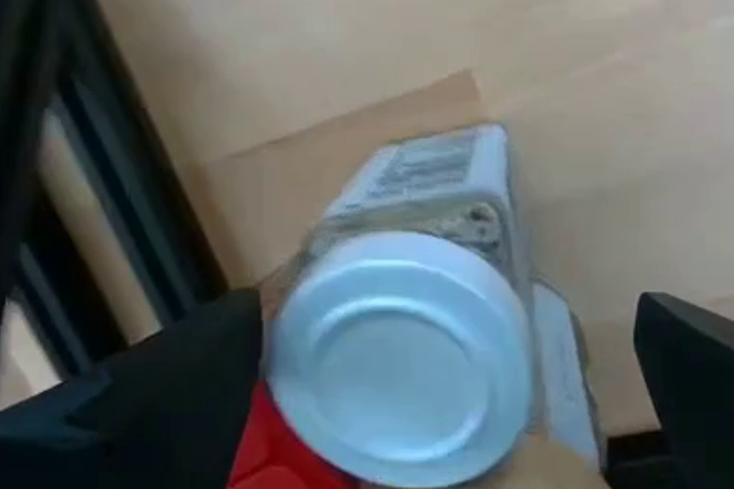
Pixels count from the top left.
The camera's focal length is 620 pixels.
In the wrist camera's image, what's the vertical gap between the white-capped jar near <399, 347> and the gripper's pointing direction? Reply in plain English. Shift 0.2 centimeters down to line up.
How far to the left or right of where the gripper is pointing is the white-capped jar near <399, 347>? Reply in plain English. Probably 0.6 centimeters to the left.
What about the red block near <277, 482>, within 10 centimeters of the jaw tips? Return a boolean. True
